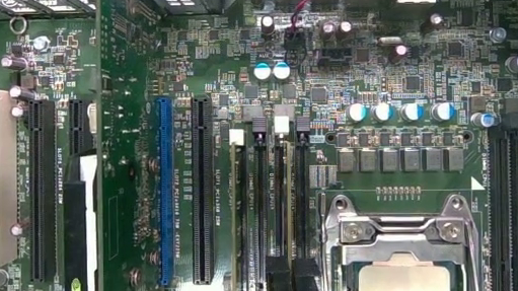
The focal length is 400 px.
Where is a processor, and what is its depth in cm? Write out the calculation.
Location: (403, 287)
Endpoints: (359, 283), (450, 287)
Span in pixels = √((450 - 359)² + (287 - 283)²) = 91 px
True span ≈ 4.3 cm
Distance = focal length × true span / span in pixels = 400 × 4.3 / 91 = 18.9 cm
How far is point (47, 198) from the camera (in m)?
0.199
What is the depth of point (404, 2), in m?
0.171
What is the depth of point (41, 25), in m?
0.207
